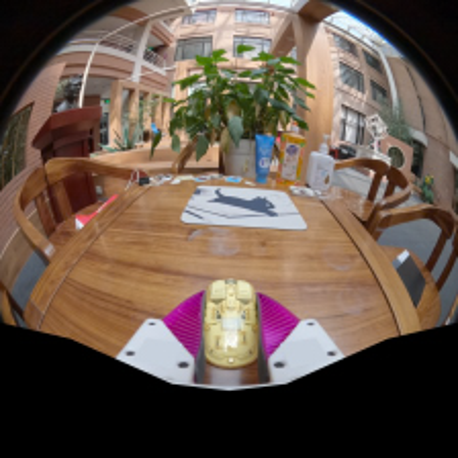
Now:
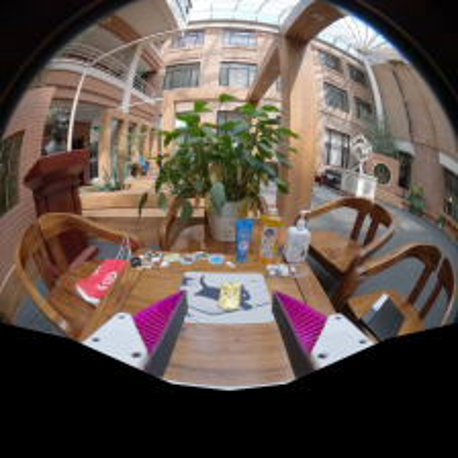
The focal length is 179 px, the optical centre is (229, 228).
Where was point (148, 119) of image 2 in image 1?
[159, 89]
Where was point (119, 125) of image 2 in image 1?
[130, 94]
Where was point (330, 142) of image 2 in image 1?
[345, 118]
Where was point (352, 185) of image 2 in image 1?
hidden
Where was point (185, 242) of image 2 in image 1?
hidden
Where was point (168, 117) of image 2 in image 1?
hidden
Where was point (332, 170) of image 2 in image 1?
[346, 146]
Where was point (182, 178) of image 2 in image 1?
[198, 121]
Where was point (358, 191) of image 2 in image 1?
hidden
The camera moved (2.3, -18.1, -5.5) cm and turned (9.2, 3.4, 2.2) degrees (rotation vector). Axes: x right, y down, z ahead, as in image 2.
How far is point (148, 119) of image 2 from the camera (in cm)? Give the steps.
In image 1: (159, 89)
Lens distortion: too large to triangulate
Estimated depth: about 567.8 cm
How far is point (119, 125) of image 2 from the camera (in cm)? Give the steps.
In image 1: (130, 94)
Lens distortion: too large to triangulate
Estimated depth: about 464.9 cm
